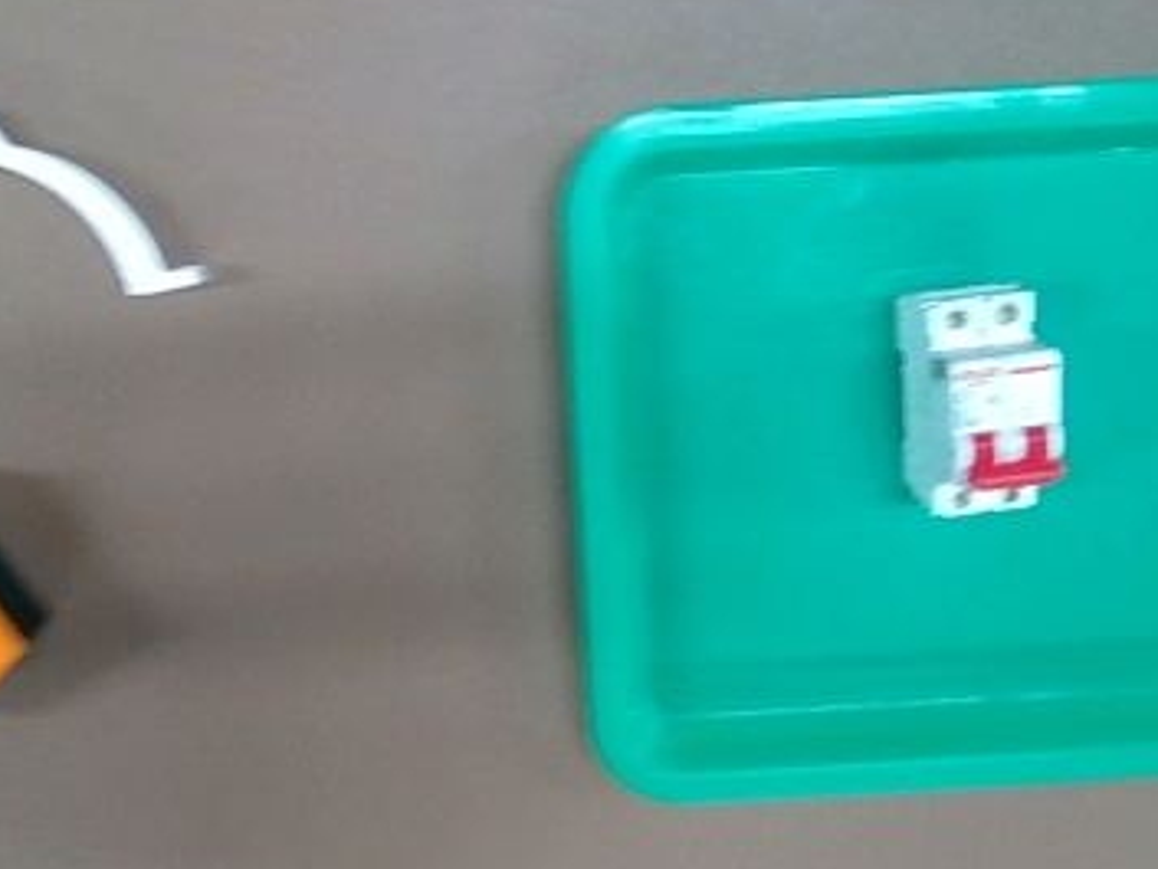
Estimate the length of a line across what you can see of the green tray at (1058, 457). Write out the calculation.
Actual size ≈ 26.8 cm
Edge pixels: (1037, 85), (1078, 779)
Size in the image = √((1078 − 1037)² + (779 − 85)²) = 695 px
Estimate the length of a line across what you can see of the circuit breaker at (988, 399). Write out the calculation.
Actual size ≈ 5.3 cm
Edge pixels: (908, 405), (1062, 395)
Size in the image = √((1062 − 908)² + (405 − 395)²) = 154 px
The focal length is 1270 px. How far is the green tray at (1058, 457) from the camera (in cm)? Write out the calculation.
Depth = focal length × actual size / size in the image = 1270 × 26.8 / 695 = 49.0 cm
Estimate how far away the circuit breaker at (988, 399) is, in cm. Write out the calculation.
Depth = focal length × actual size / size in the image = 1270 × 5.3 / 154 = 43.7 cm
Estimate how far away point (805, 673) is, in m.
0.518
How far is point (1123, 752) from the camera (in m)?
0.506
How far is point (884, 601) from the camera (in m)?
0.509
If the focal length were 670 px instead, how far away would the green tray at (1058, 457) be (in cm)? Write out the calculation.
Depth = focal length × actual size / size in the image = 670 × 26.8 / 695 = 25.8 cm
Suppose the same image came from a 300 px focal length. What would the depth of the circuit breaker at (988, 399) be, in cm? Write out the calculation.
Depth = focal length × actual size / size in the image = 300 × 5.3 / 154 = 10.3 cm
